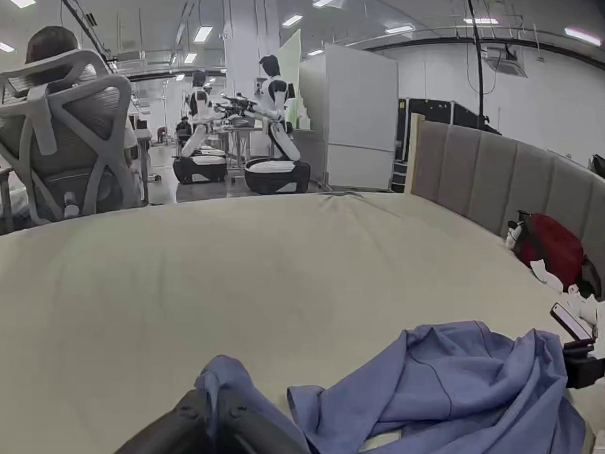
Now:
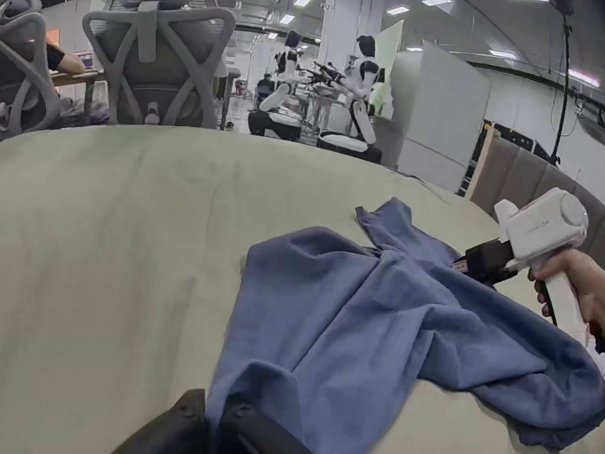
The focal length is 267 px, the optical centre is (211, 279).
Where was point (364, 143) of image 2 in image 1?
[290, 162]
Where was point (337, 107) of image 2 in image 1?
[256, 133]
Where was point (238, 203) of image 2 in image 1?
[166, 333]
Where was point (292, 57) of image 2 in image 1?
[202, 96]
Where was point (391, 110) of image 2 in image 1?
[308, 121]
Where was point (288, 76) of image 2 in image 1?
[201, 117]
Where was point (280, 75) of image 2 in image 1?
[194, 117]
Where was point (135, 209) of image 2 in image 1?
[59, 376]
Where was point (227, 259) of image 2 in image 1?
hidden
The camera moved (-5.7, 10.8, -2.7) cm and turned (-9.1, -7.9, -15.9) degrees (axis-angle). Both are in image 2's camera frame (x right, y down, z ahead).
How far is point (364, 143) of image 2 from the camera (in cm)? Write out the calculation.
In image 1: (290, 162)
Lens distortion: too large to triangulate
Estimated depth ≈ 228.0 cm
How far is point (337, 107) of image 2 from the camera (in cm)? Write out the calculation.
In image 1: (256, 133)
Lens distortion: too large to triangulate
Estimated depth ≈ 275.3 cm
